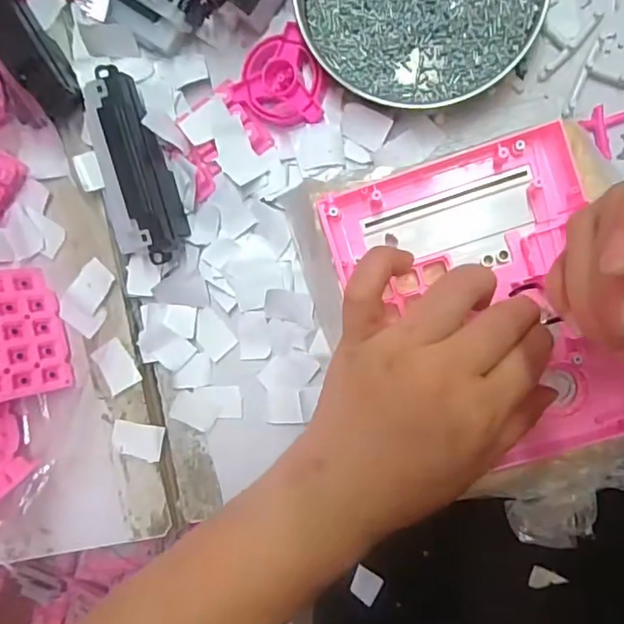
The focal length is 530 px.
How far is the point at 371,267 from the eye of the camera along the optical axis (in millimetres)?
224

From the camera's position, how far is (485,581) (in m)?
0.370

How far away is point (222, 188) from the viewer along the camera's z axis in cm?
32.6

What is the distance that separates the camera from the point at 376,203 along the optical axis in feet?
0.935

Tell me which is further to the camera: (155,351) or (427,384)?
(155,351)

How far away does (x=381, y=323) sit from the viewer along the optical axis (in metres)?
0.227

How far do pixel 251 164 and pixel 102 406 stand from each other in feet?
0.562

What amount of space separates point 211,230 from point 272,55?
10.7 cm

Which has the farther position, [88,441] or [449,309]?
[88,441]

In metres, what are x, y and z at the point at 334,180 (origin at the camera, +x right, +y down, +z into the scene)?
(0.013, -0.073, 0.295)

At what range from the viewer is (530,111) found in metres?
0.298

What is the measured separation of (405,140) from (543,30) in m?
0.100

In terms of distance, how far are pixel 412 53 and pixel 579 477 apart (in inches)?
10.06

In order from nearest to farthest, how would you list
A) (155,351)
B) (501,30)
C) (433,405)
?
(433,405)
(501,30)
(155,351)

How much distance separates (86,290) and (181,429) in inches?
4.01

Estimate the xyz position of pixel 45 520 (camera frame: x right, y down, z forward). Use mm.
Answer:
(-162, 129, 349)

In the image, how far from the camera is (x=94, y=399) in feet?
1.114

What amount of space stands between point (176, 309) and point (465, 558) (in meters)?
0.272

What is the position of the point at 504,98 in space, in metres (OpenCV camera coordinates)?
(0.113, -0.126, 0.300)

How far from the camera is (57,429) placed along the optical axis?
34.3 centimetres

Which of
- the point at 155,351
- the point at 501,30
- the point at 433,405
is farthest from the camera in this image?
the point at 155,351

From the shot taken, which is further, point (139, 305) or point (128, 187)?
point (139, 305)

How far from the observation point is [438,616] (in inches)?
14.60
